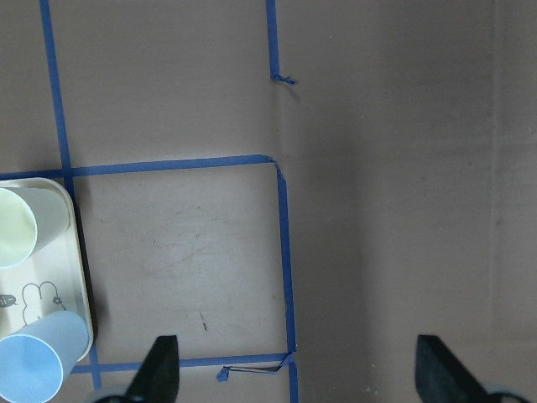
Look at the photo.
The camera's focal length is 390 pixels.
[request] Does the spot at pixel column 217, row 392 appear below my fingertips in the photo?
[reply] Yes.
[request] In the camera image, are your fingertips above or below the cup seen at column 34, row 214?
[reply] Below.
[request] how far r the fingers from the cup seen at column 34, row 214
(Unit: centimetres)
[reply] Approximately 31.7 cm.
